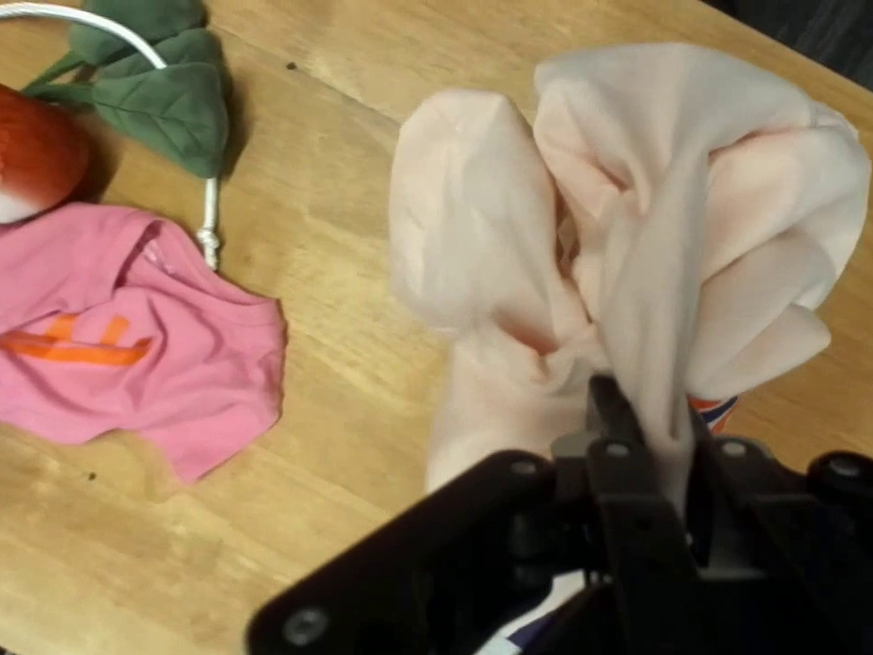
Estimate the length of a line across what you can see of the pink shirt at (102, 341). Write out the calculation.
Real size: about 14.6 cm
Opposite edges: (95, 435), (113, 206)
Size in the image = sqrt((113 - 95)^2 + (435 - 206)^2) = 230 px
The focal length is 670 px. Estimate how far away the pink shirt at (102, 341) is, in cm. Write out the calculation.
Distance from the camera = focal length * real size / size in the image = 670 * 14.6 / 230 = 42.5 cm
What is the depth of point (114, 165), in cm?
42.5
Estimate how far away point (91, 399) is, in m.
0.424
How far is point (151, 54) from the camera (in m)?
0.391
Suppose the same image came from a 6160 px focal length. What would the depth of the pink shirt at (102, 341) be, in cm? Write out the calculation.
Distance from the camera = focal length * real size / size in the image = 6160 * 14.6 / 230 = 391.0 cm
